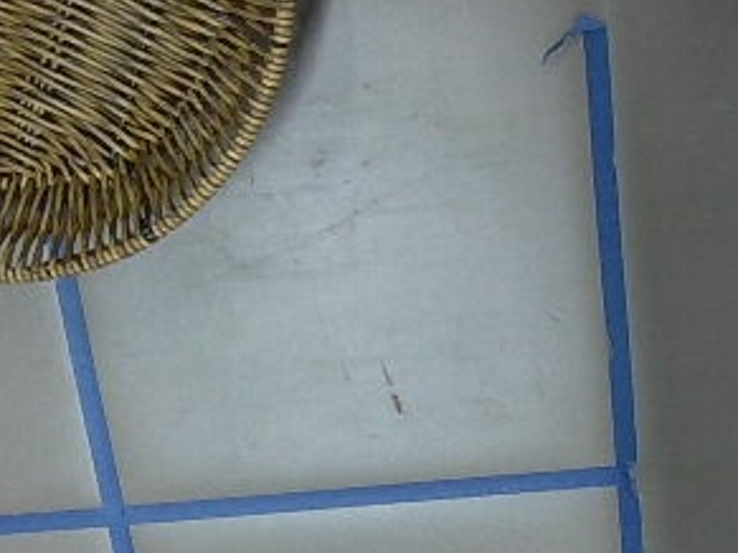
* **the spot at pixel (19, 24) depth (from camera) (cm):** 49.1
* **the spot at pixel (440, 178) distance from viewpoint (cm):** 49.5
* **the spot at pixel (422, 325) distance from viewpoint (cm):** 51.7
* **camera-to-spot at pixel (663, 315) distance (cm):** 50.1
* **the spot at pixel (305, 366) depth estimate (cm):** 53.0
* **the spot at pixel (559, 546) z distance from camera (cm):** 54.2
* **the spot at pixel (320, 348) camera distance (cm):** 52.6
* **range the spot at pixel (19, 24) to the spot at pixel (440, 178) (cm):** 17.7
